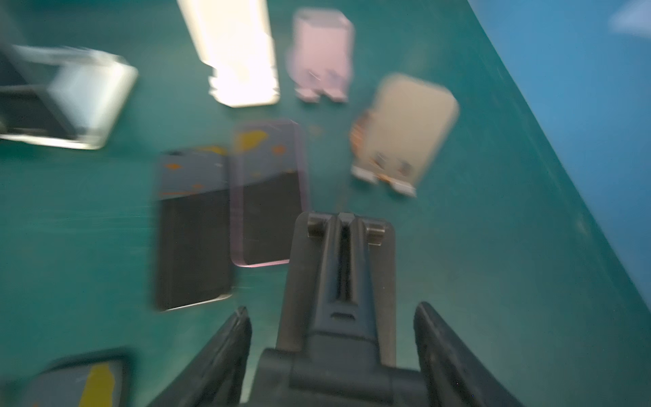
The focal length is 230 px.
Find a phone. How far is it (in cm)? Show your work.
Pixel: (270, 199)
Edge pixels: (270, 121), (270, 265)
Apparent size = 265 - 121 = 144 px
Physical size ~ 15.0 cm
Distance from the camera = focal length * physical size / apparent size = 230 * 15.0 / 144 = 24.0 cm
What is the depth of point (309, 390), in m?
0.07
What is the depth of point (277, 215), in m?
0.23
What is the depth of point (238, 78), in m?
0.26
